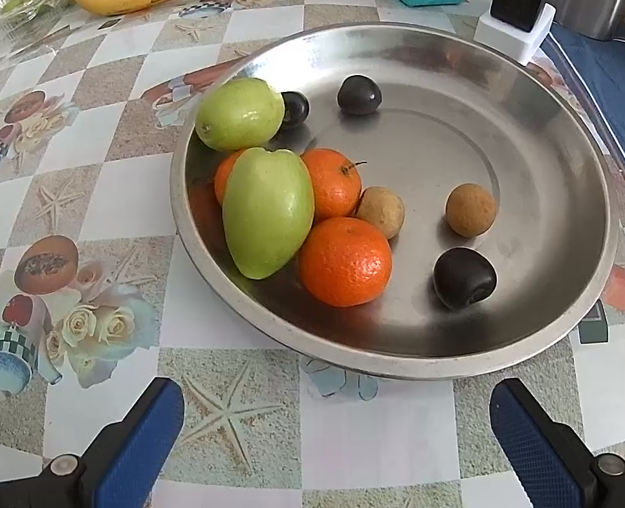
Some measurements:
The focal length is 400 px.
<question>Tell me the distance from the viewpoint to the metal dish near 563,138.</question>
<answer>0.195 metres</answer>
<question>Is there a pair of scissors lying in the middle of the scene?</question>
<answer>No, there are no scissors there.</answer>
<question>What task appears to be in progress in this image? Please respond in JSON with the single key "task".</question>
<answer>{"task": "picking up or placing items with a gripper at a round dish"}</answer>
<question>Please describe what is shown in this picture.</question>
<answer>A round metal dish holding green and orange fruits along with small brown and dark round items rests on a checkered tablecloth decorated with starfish and flowers, with two blue and black gripper fingers visible at the bottom.</answer>
